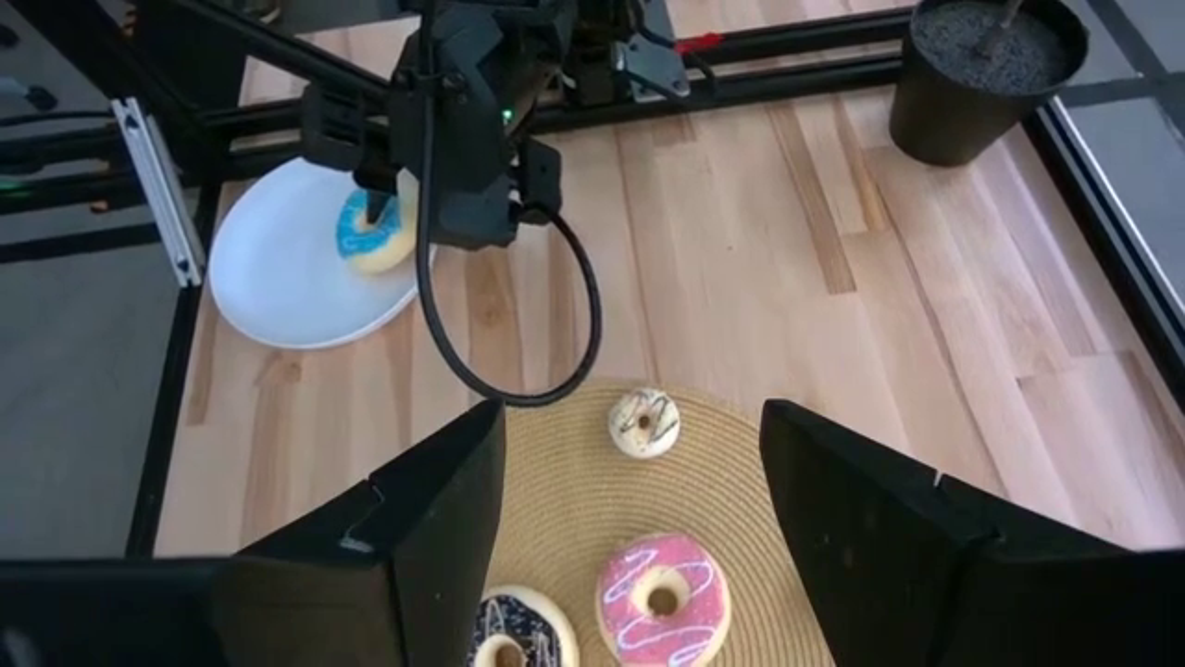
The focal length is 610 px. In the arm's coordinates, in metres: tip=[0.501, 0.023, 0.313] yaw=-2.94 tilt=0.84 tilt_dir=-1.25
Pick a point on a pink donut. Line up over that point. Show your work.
Pink donut: pixel (661, 597)
Spot straight below the gripper: (673, 577)
Offset right in the picture ≈ -0.007 m
Offset up in the picture ≈ -0.011 m
Picture right, in the arm's axes = (cos(yaw), sin(yaw)) = (cos(-2.94), sin(-2.94)) = (-0.980, -0.200)
Picture up, in the arm's axes = (-sin(yaw), cos(yaw)) = (0.200, -0.980)
Move = offset right · picture right + offset up · picture up = -0.007 · (-0.980, -0.200) + (-0.011) · (0.200, -0.980) = (0.005, 0.012) m
New position = tip + move = (0.501, 0.023) + (0.005, 0.012) = (0.506, 0.035) m
Length of the move = √(0.005² + 0.012²) = 0.013 m
Lined up already (within 0.02 m)? 0.013 < 0.02, so yes
